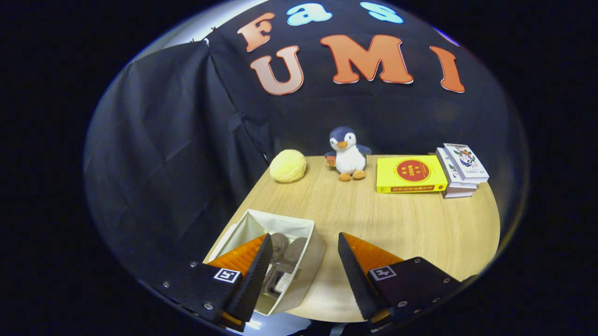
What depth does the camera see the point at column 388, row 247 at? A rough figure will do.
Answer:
Estimated at 33 cm.
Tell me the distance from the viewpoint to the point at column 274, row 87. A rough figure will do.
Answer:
74 cm.
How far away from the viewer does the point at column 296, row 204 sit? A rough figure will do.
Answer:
Estimated at 58 cm.
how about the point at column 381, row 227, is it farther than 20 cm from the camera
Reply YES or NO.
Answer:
YES.
